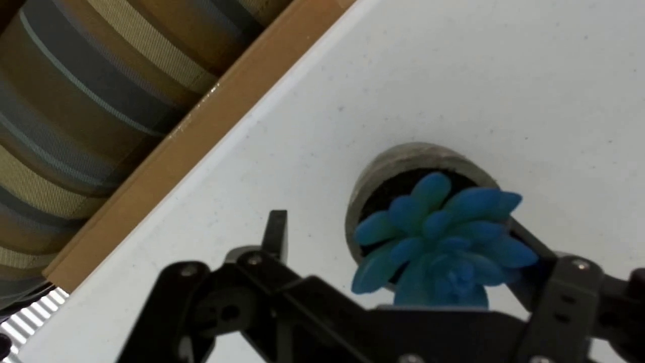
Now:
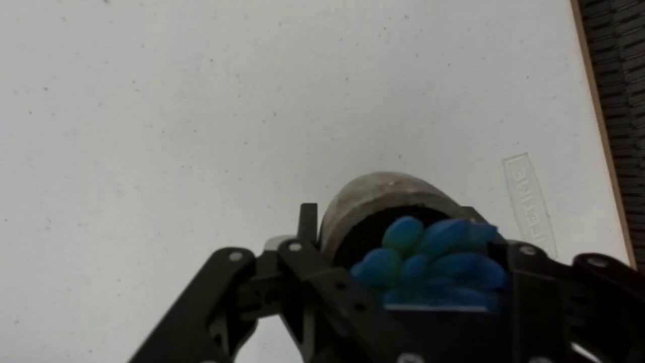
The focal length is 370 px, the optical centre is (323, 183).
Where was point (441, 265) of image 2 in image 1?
moved
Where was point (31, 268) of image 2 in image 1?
hidden
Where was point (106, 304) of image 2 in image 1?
out of view
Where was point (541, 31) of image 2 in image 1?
out of view
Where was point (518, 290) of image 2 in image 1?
on the gripper
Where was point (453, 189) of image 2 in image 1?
out of view
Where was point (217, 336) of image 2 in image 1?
on the gripper
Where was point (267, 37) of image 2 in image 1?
out of view
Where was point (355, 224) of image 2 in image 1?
moved
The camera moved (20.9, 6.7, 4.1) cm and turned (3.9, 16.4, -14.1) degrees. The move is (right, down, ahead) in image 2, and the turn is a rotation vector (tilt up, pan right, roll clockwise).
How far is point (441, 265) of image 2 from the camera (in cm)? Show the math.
Same point in image 1: it moved, so can't triangulate
Estimated depth: about 12.5 cm
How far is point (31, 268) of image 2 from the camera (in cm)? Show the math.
Same point in image 1: hidden, so can't triangulate
Estimated depth: about 19.0 cm
